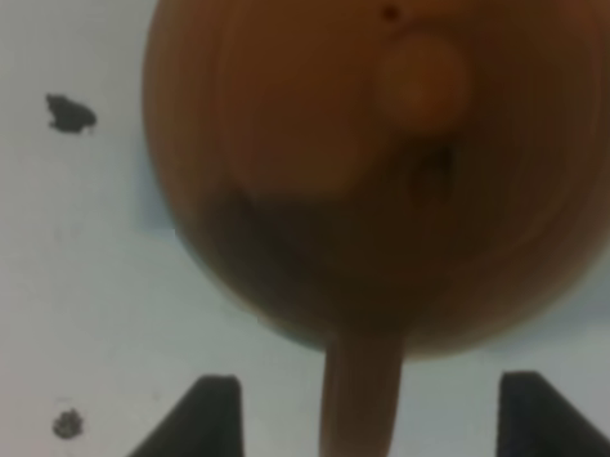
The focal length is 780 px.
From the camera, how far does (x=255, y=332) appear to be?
7.43 inches

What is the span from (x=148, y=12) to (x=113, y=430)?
0.324 ft

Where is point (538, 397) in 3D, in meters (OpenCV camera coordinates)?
(0.031, 0.022, 0.104)

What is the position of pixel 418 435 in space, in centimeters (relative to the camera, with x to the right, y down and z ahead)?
(2.8, 5.0, 19.0)

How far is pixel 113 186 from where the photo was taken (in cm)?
18.5

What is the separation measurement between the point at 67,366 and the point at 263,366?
0.152ft

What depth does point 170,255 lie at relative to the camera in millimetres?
187

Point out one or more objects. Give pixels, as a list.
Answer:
- brown teapot (391,120)

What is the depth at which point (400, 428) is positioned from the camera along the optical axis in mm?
191

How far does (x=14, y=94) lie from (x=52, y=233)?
1.29 inches

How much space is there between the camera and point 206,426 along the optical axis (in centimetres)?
9.8

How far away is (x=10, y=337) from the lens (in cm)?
19.1

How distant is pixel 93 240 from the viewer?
0.19 meters

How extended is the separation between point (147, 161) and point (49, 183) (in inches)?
0.91

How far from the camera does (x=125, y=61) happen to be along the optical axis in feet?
0.59
